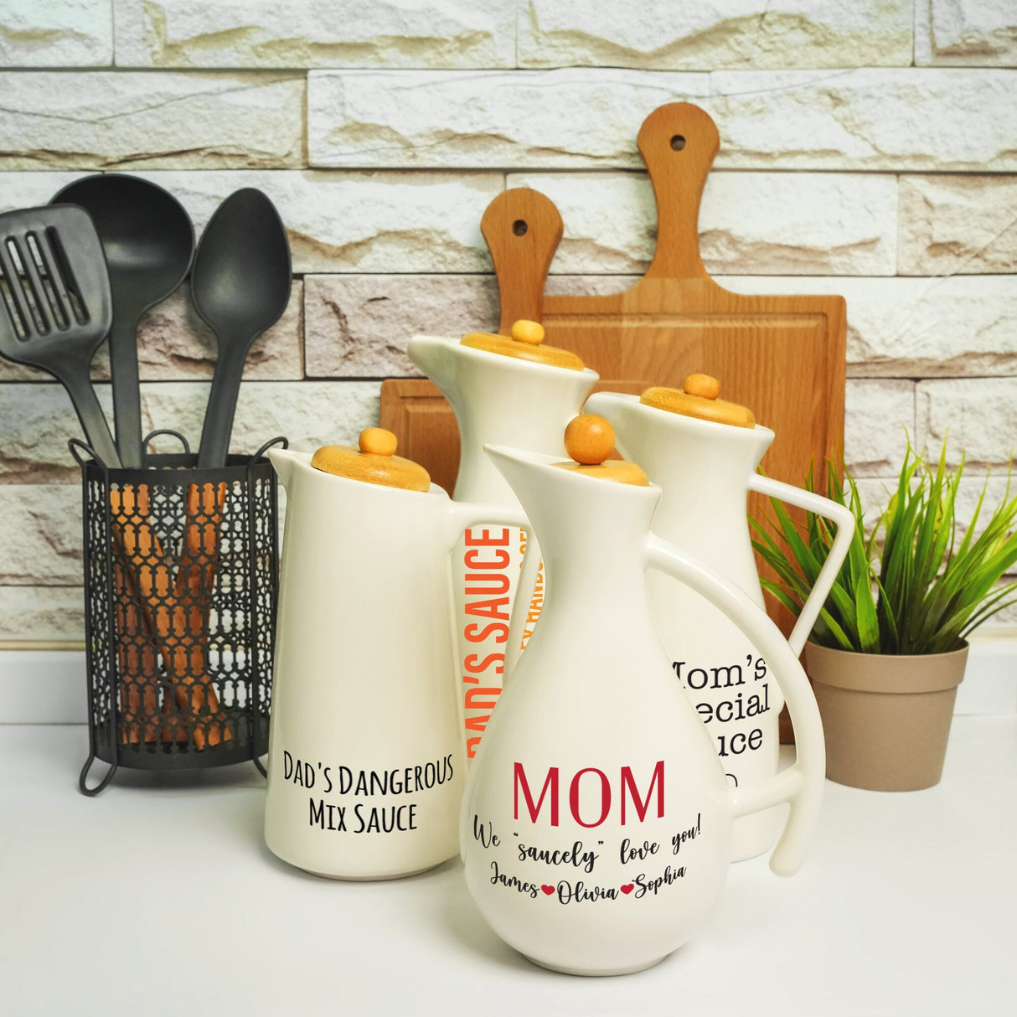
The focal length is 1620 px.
Query: What is the depth value of the black ladle at (x=134, y=275)?
a) 1.47 m
b) 1.01 m
Result: b) 1.01 m
Query: Which of the beige plant pot and the white ceramic bottle at (x=616, y=749) is at the front, depth-wise?
a) the beige plant pot
b) the white ceramic bottle
Result: b) the white ceramic bottle
Query: distance camera the round wooden stopper at (x=372, y=462)
a) 0.79 m
b) 0.42 m
Result: a) 0.79 m
Query: What's the camera's distance to the wooden lid at (x=523, y=346)?
a) 0.61 m
b) 1.20 m
c) 0.85 m
Result: c) 0.85 m
Query: Estimate how far from the lens point (x=431, y=283) is.
a) 1.05 m
b) 0.39 m
c) 0.24 m
d) 0.64 m
Result: a) 1.05 m
Query: Estimate the distance that separates the beige plant pot at (x=885, y=714) and the wooden lid at (x=523, y=346).
a) 0.30 m
b) 2.31 m
c) 1.17 m
d) 0.60 m
Result: a) 0.30 m
